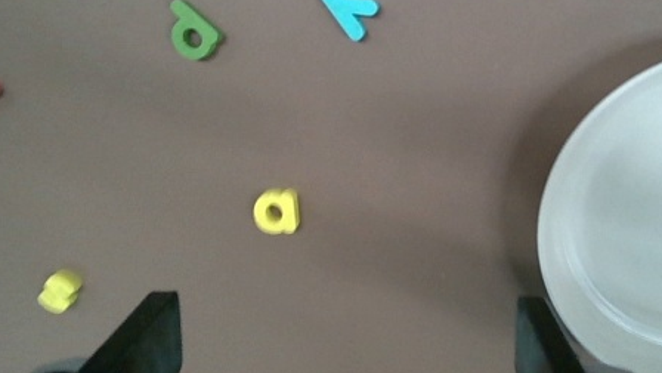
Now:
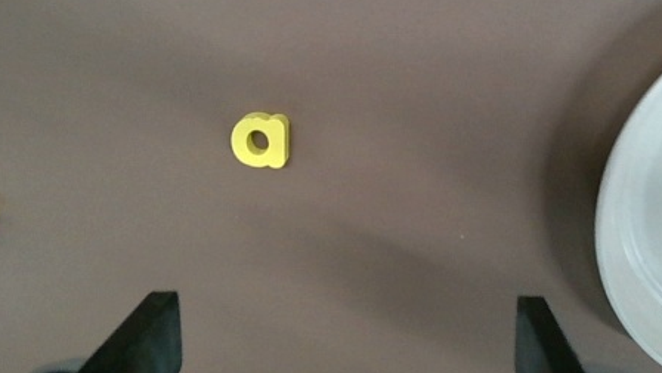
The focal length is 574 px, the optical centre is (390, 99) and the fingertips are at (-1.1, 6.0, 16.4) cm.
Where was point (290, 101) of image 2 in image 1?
[296, 179]
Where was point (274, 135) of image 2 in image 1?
[286, 205]
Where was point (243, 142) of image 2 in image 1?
[263, 215]
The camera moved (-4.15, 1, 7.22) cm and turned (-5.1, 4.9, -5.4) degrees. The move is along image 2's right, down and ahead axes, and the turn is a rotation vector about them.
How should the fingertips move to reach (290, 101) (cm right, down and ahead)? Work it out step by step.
Match in image 1: (296, 179)
Lens distortion: small
Corrected for the turn = (296, 179) rotated by (5.1, -4.9, 5.4) degrees = (241, 117)
Shift in x = 241 − 290 = -49 px
Pixels from centre = 241 − 390 = -149 px
Depth = (focal length × move right − pixels from centre × move ahead) / shift = (574 × (-4.15) − (-149) × 7.22) / (-49) = (-2382.1 − (-1075.78)) / (-49) = -1306.32 / (-49) = 26.7 cm
Right of the camera = (x − centre x) × depth / focal length = (290 − 390) × 26.7 / 574 = -4.7 cm
Down from the camera = (y − centre y) × depth / focal length = (101 − 99) × 26.7 / 574 = 0.1 cm
Offset = (right, down, depth) − fingertips = (-4.7, 0.1, 26.7) − (-1.1, 6.0, 16.4) = (-3.6, -5.9, 10.3) cm
If I closed now, would that point be between the fingertips? no
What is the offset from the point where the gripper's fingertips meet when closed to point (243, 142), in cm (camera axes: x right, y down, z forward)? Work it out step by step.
Match in image 1: (263, 215)
Lens distortion: small
Corrected for the turn = (263, 215) rotated by (5.1, -4.9, 5.4) degrees = (204, 150)
Shift in x = 204 − 243 = -39 px
Pixels from centre = 204 − 390 = -186 px
Depth = (focal length × move right − pixels from centre × move ahead) / shift = (574 × (-4.15) − (-186) × 7.22) / (-39) = (-2382.1 − (-1342.92)) / (-39) = -1039.18 / (-39) = 26.6 cm
Right of the camera = (x − centre x) × depth / focal length = (243 − 390) × 26.6 / 574 = -6.8 cm
Down from the camera = (y − centre y) × depth / focal length = (142 − 99) × 26.6 / 574 = 2.0 cm
Offset = (right, down, depth) − fingertips = (-6.8, 2.0, 26.6) − (-1.1, 6.0, 16.4) = (-5.7, -4.0, 10.2) cm
If I closed now, would that point be between the fingertips? no
